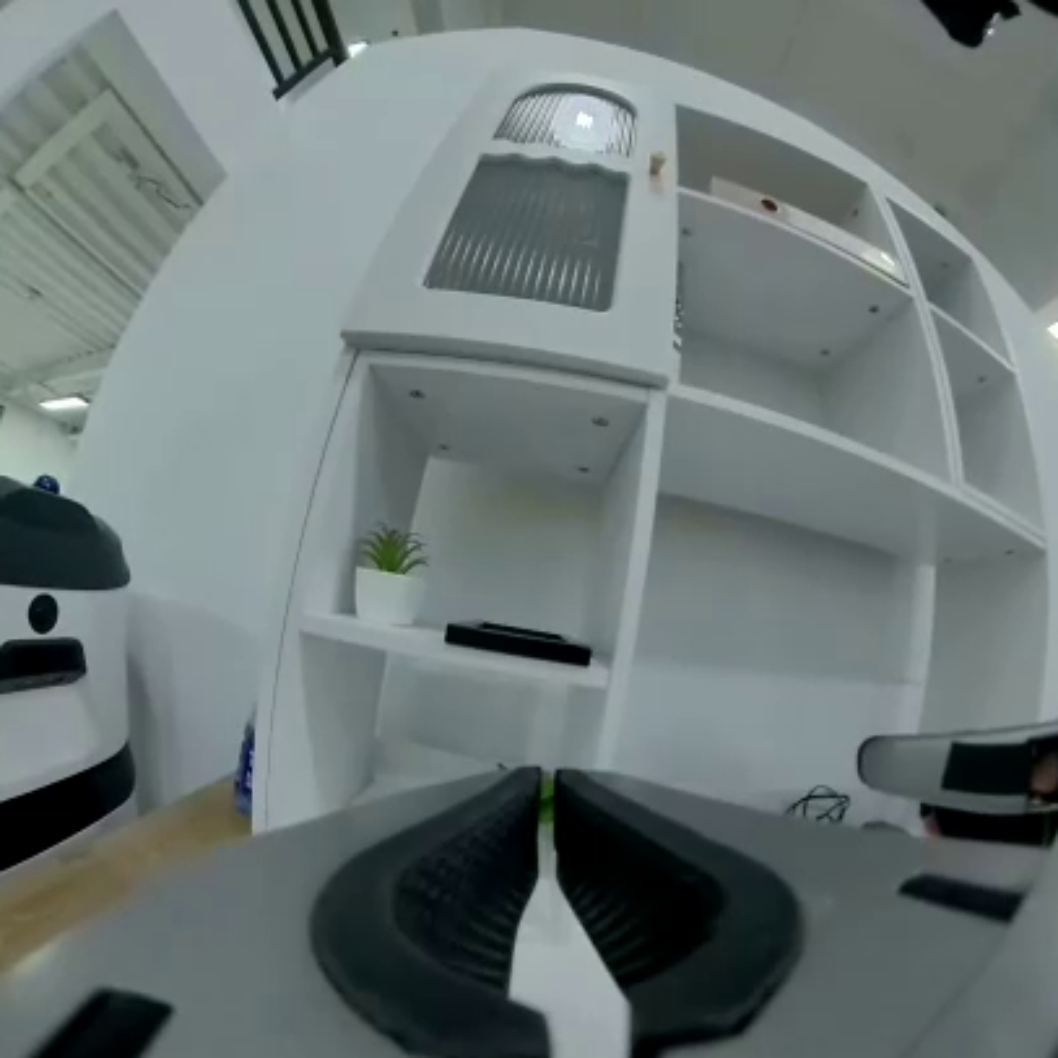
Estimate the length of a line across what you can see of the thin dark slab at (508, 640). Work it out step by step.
Real span ≈ 11.3 cm
Opposite edges: (445, 630), (591, 654)
Span in the image = sqrt((591 - 445)^2 + (654 - 630)^2) = 148 px
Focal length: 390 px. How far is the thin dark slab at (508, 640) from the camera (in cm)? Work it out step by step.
Distance from the camera = focal length * real span / span in the image = 390 * 11.3 / 148 = 29.8 cm
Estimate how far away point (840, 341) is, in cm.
51.1
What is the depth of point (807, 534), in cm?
61.6
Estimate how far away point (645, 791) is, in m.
0.09
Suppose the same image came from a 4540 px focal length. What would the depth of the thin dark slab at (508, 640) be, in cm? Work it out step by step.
Distance from the camera = focal length * real span / span in the image = 4540 * 11.3 / 148 = 346.6 cm
